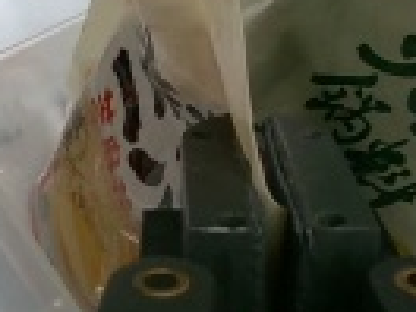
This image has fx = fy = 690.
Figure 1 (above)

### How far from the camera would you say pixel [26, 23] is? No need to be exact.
25 cm

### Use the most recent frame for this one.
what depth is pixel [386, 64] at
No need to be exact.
17 cm

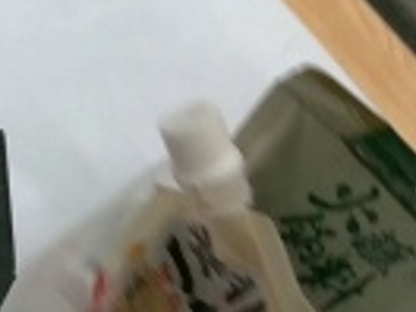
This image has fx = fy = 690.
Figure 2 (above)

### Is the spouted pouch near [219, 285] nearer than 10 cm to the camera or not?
No

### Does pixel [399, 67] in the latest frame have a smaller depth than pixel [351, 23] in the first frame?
No

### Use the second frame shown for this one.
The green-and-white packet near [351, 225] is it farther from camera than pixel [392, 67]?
No

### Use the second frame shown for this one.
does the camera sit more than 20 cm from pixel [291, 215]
Yes

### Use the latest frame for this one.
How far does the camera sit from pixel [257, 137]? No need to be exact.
26 cm

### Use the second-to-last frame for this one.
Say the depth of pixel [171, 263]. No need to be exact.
7 cm

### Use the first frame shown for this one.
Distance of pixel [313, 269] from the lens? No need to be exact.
8 cm

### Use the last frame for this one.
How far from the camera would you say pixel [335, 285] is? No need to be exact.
28 cm

